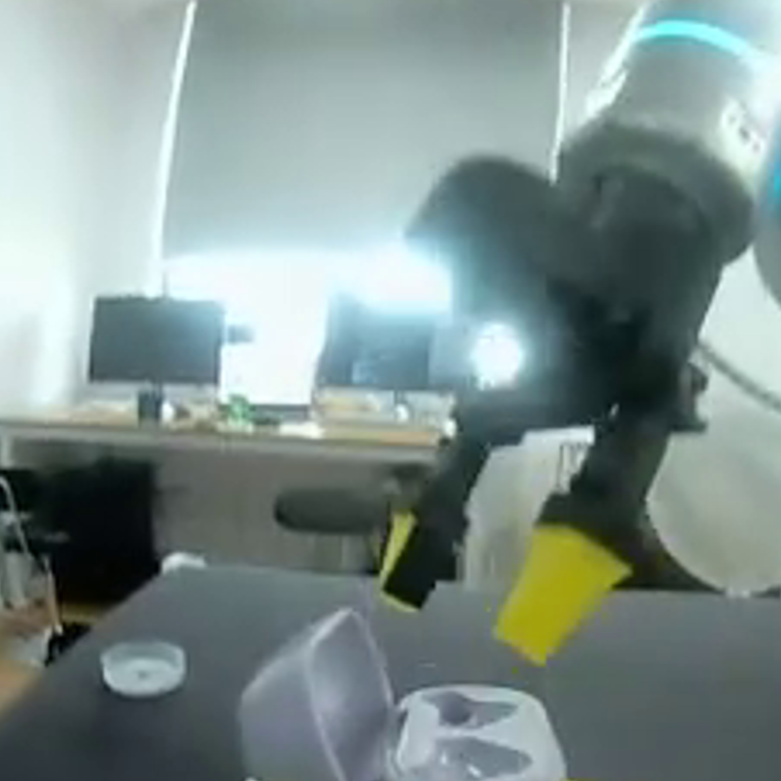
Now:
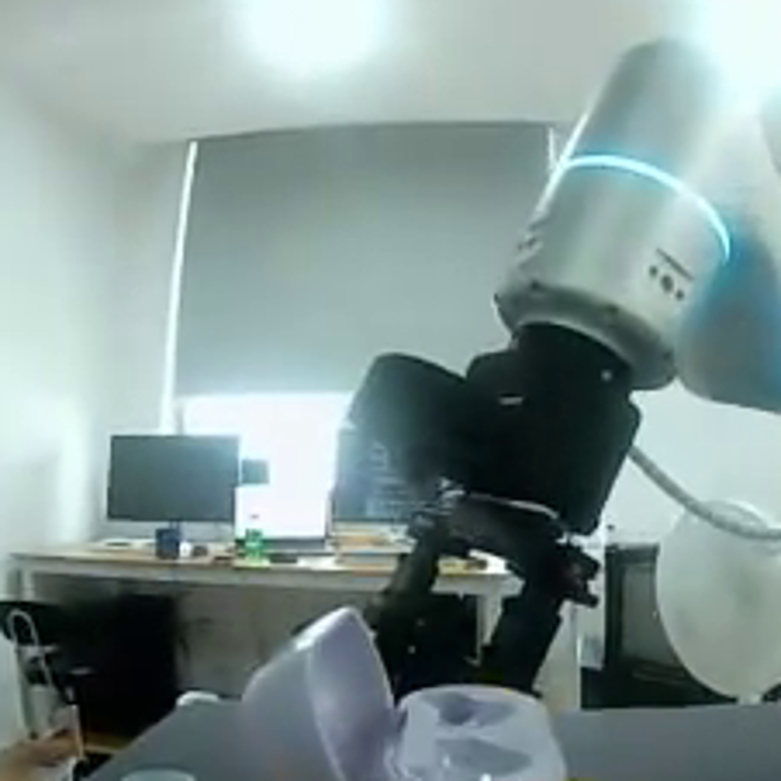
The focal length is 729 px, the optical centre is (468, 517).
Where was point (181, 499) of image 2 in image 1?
[165, 361]
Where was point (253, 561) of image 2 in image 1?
[236, 426]
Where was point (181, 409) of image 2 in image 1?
[168, 271]
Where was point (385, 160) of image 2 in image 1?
[392, 26]
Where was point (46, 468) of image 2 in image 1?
[28, 330]
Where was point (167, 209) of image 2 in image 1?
[161, 68]
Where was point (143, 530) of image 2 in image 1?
[125, 392]
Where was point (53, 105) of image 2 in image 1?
out of view
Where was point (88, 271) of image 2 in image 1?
[77, 130]
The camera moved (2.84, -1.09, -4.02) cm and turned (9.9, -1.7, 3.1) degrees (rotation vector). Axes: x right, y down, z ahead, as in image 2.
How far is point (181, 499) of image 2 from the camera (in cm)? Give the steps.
Same point in image 1: (165, 361)
Lens distortion: too large to triangulate
Estimated depth ≈ 233.3 cm
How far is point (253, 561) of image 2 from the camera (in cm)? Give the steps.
Same point in image 1: (236, 426)
Lens distortion: too large to triangulate
Estimated depth ≈ 209.1 cm
